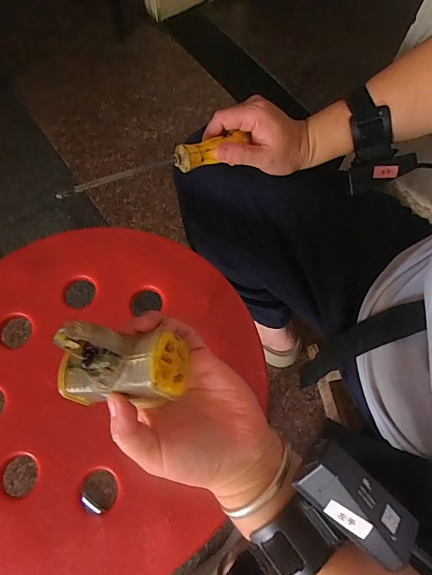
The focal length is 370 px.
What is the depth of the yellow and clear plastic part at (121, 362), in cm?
23.2
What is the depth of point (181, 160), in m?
0.341
